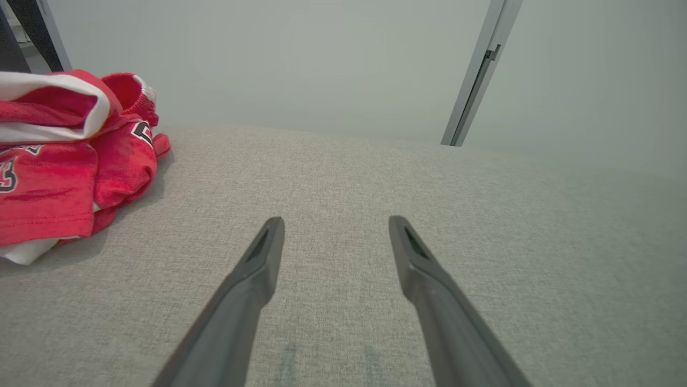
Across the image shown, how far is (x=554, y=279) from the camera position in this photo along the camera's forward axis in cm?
21.2

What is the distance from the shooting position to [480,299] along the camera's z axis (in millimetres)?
192

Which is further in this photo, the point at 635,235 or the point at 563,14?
the point at 563,14

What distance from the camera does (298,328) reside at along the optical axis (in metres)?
0.165

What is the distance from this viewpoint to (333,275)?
19.6 cm

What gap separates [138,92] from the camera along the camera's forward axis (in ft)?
0.871

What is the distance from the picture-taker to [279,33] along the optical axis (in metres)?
0.576

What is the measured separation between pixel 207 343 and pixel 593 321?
259 mm

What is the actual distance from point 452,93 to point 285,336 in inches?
27.03

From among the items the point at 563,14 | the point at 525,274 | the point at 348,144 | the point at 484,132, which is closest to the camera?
the point at 525,274

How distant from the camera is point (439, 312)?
2.57 inches

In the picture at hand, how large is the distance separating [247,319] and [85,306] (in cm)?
17.4

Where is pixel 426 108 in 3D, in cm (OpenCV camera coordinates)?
(21.5, -25.1, 67.8)

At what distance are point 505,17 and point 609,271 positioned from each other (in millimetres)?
597

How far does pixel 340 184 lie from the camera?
288mm

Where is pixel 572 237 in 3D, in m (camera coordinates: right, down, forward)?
(0.232, 0.033, 0.258)

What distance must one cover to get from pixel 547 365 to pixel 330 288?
0.490ft

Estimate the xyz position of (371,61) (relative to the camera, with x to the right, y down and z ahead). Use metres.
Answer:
(0.066, -0.337, 0.611)

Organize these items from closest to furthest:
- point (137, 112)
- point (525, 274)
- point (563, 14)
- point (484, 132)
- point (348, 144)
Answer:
point (525, 274) < point (137, 112) < point (348, 144) < point (563, 14) < point (484, 132)

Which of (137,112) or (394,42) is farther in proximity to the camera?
(394,42)

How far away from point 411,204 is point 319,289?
0.445 ft

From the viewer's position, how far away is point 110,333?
5.98 inches

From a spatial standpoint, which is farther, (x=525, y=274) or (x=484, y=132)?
(x=484, y=132)
